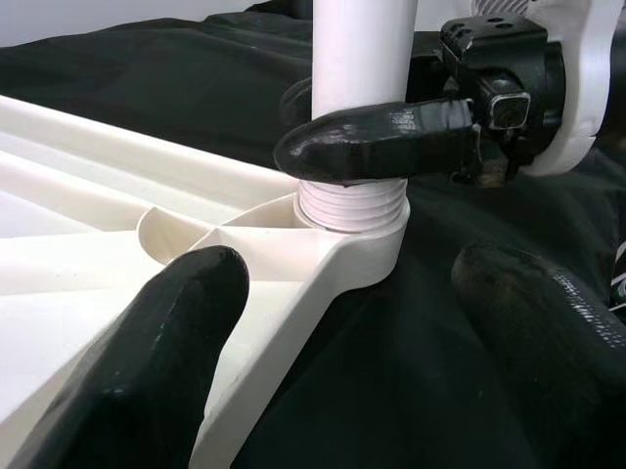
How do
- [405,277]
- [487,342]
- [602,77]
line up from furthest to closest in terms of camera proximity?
[405,277] → [602,77] → [487,342]

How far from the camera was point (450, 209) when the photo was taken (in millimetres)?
246

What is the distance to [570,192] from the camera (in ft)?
0.86

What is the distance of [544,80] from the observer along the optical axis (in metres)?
0.13

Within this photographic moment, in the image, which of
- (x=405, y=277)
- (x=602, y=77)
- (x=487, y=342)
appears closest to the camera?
(x=487, y=342)

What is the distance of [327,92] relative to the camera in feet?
0.48

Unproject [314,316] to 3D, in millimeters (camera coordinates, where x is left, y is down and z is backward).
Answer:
(1, 35, -169)

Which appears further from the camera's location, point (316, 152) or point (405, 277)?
point (405, 277)

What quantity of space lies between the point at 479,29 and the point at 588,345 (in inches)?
4.63

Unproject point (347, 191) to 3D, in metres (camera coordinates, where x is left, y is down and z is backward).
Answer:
(-0.012, -0.017, -0.157)

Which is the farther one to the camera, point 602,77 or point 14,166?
point 14,166

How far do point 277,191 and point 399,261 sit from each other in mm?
75

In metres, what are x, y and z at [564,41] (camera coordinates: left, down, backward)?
(-0.080, -0.062, -0.128)

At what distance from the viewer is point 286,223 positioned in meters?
0.19

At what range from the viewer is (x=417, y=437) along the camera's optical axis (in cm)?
14.0

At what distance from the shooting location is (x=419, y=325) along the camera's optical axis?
18.1cm

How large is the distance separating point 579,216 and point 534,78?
0.523ft

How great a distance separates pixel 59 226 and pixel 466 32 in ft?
0.69

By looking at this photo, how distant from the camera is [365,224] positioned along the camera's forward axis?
6.63 inches

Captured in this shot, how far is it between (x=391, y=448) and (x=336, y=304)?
2.69 inches

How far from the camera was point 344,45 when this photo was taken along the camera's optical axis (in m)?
0.14

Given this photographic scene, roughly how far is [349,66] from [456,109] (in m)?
0.04

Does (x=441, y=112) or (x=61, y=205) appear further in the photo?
(x=61, y=205)
